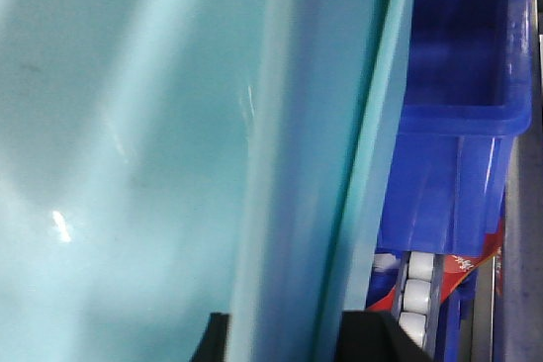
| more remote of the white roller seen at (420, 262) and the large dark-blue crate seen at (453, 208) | the white roller |
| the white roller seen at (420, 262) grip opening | 2.4 cm |
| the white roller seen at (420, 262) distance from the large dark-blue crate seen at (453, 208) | 11.0 cm |
